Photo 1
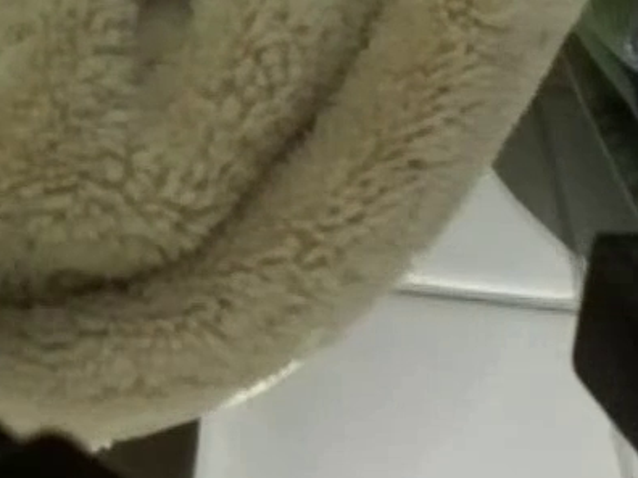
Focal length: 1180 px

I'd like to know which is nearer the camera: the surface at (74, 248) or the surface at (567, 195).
The surface at (74, 248)
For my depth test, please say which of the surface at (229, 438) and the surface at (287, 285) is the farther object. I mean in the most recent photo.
The surface at (229, 438)
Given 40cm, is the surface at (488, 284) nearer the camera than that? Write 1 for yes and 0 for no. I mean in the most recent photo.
1
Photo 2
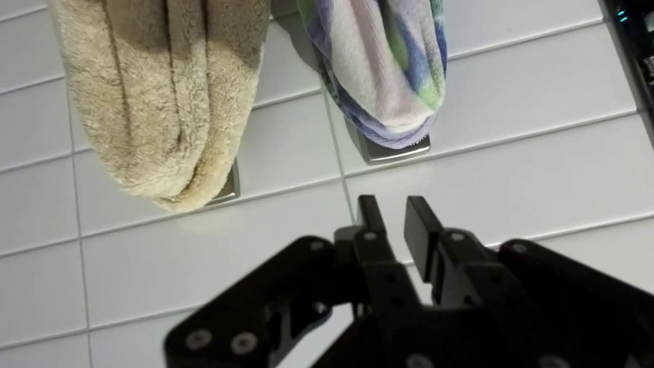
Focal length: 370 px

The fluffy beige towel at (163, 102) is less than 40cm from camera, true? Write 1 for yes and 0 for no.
1
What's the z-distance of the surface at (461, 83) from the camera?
~29.7cm
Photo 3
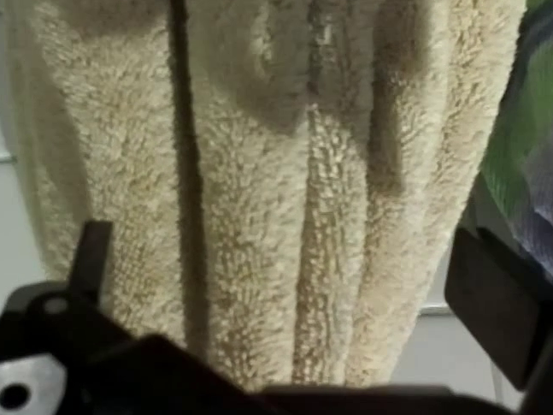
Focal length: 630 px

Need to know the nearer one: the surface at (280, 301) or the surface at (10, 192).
The surface at (280, 301)
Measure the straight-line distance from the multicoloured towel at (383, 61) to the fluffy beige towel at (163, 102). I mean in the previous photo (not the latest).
~12.5cm
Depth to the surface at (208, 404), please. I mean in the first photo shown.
~17.7cm
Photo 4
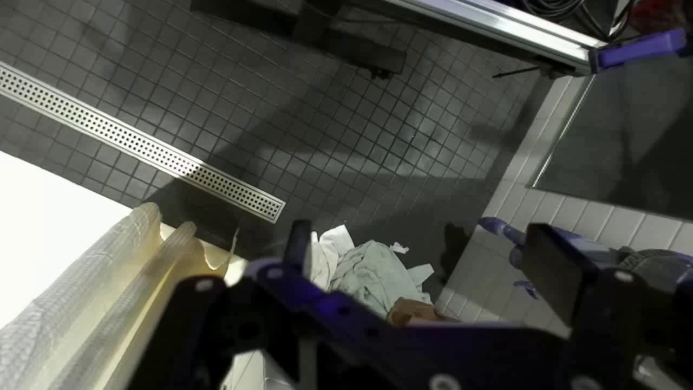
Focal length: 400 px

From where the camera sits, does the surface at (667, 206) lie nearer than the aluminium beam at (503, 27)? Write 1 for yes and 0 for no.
0
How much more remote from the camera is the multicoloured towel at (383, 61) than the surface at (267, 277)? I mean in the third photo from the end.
~10.5cm
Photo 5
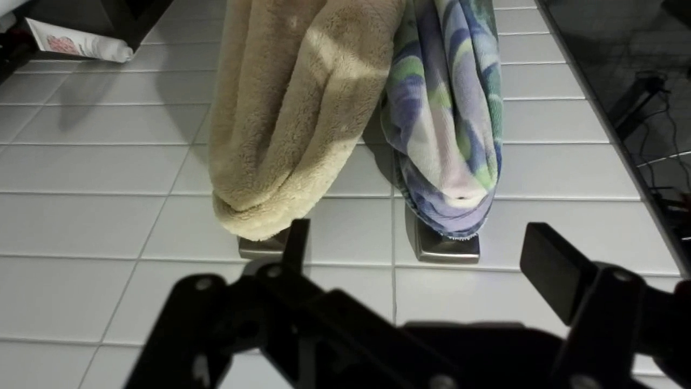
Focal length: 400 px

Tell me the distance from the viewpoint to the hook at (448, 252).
~32.4cm
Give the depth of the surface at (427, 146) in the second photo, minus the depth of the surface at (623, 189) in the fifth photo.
-8.6cm
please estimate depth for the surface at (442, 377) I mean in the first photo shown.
~26.2cm
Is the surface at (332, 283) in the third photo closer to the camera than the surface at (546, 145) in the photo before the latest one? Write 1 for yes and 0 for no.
1
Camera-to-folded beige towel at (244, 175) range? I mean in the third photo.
~15.6cm
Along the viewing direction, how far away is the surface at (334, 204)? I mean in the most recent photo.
~38.1cm
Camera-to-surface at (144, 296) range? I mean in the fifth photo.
~33.4cm
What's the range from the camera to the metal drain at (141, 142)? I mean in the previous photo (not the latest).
~117.5cm
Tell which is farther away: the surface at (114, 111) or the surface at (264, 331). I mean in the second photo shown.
The surface at (114, 111)
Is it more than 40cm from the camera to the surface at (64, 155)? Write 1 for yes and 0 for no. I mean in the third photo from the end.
0
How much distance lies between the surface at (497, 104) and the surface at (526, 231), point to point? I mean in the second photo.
~9.9cm
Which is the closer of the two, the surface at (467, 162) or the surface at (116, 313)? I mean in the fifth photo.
The surface at (467, 162)
